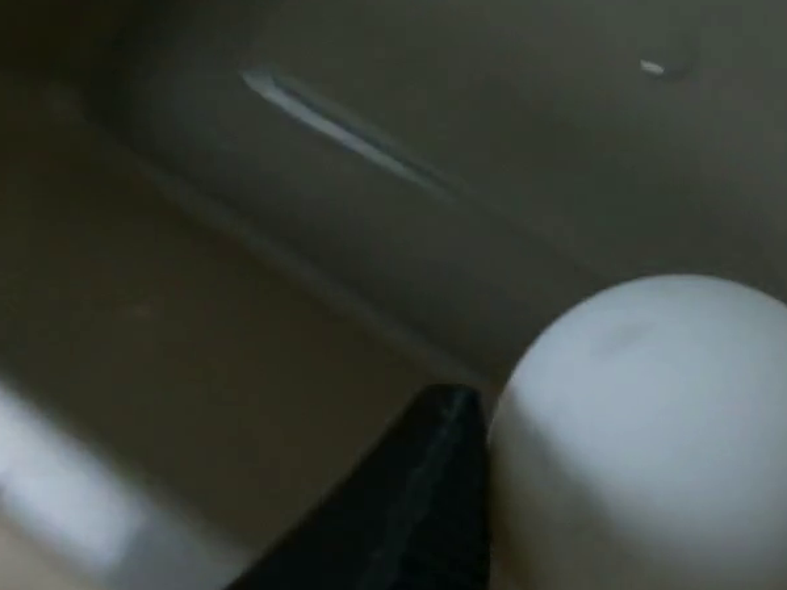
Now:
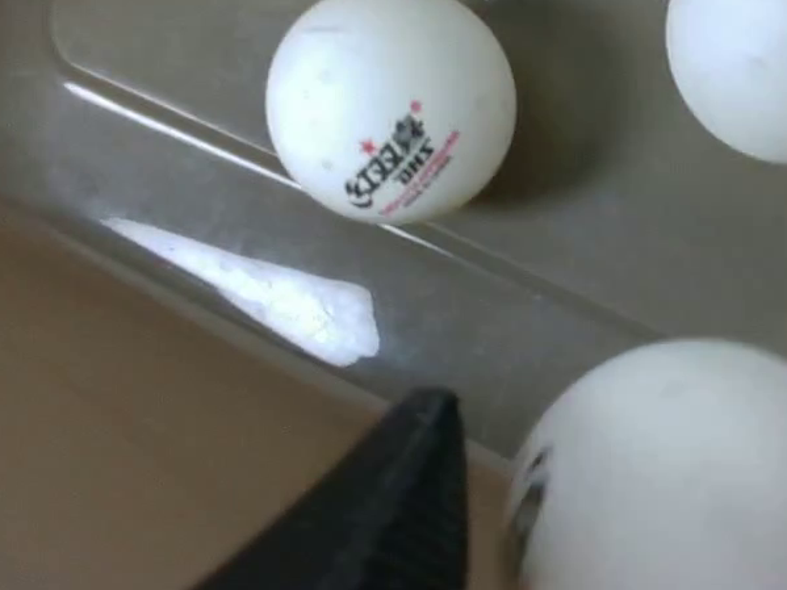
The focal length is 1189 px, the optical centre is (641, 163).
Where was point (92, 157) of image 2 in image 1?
[272, 151]
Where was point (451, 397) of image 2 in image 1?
on the gripper
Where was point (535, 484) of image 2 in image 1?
moved
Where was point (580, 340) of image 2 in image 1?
hidden
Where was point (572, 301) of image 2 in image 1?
hidden
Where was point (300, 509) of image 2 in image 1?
on the gripper
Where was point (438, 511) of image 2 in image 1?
on the gripper
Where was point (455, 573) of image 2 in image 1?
on the gripper
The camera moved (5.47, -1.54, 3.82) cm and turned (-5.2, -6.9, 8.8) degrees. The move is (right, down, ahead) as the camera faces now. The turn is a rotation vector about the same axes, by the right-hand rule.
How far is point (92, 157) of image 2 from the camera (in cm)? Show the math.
Same point in image 1: (272, 151)
Lens distortion: small
Without the rotation = (272, 151) rotated by (5.2, 6.9, -8.8) degrees = (417, 89)
Parallax in x = 417 − 92 = 325 px
Pixels from centre = 417 − 641 = -224 px
Depth = (focal length × move right − pixels from centre × move ahead) / parallax = (1189 × 5.47 − (-224) × 3.82) / 325 = (6503.83 − (-855.68)) / 325 = 7359.51 / 325 = 22.6 cm
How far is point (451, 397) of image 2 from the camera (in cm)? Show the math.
Same point in image 1: it moves with the camera, so can't triangulate
Depth ≈ 11.6 cm
